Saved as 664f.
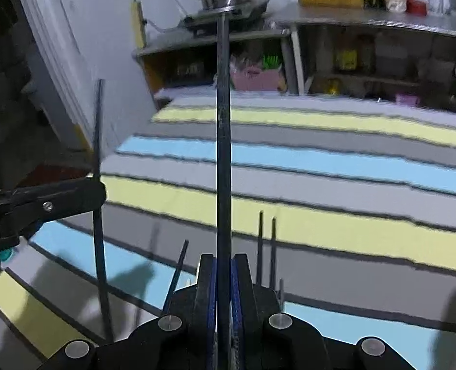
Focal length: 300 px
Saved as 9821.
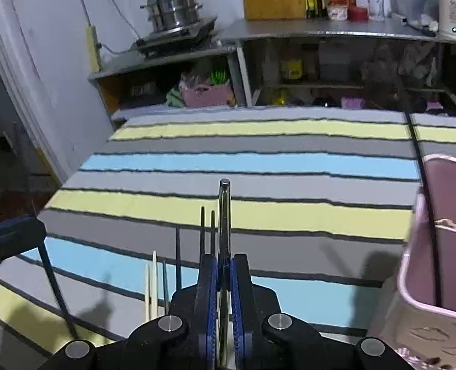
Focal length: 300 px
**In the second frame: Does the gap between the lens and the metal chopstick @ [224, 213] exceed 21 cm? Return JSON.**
{"result": false}

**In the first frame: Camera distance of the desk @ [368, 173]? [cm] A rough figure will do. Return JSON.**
{"result_cm": 31}

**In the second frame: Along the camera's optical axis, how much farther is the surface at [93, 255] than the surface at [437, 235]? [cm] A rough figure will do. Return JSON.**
{"result_cm": 20}

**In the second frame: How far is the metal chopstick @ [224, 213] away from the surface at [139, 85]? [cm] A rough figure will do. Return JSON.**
{"result_cm": 146}

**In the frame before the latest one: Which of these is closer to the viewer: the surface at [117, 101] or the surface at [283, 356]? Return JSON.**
{"result": "surface at [283, 356]"}

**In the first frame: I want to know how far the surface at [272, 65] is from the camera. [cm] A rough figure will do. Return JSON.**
{"result_cm": 111}

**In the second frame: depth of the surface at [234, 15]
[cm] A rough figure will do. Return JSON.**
{"result_cm": 141}

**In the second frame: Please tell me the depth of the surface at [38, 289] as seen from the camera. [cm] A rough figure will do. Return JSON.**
{"result_cm": 31}

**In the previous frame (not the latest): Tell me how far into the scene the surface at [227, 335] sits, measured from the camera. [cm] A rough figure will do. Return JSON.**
{"result_cm": 10}

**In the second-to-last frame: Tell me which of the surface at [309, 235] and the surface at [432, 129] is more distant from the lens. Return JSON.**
{"result": "surface at [432, 129]"}

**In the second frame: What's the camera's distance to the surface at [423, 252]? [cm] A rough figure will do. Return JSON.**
{"result_cm": 15}

